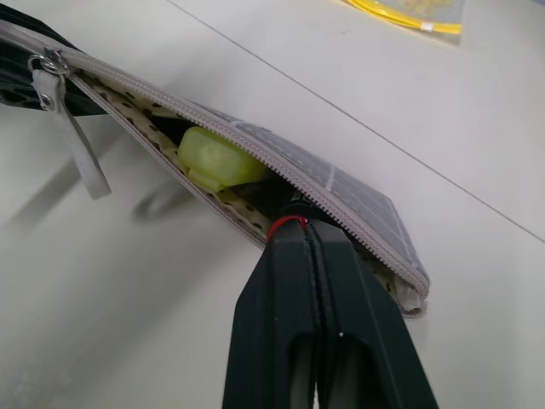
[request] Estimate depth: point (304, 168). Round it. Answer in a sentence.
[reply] I'd say 11 cm.
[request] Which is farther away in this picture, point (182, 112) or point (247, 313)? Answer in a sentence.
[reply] I think point (182, 112).
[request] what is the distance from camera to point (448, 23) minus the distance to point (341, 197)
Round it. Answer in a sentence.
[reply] It's 28 cm deeper.
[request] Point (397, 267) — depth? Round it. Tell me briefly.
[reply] Around 11 cm.
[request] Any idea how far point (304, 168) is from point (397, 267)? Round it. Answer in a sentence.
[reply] They're about 4 cm apart.
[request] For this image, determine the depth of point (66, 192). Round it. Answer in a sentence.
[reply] It's roughly 20 cm from the lens.
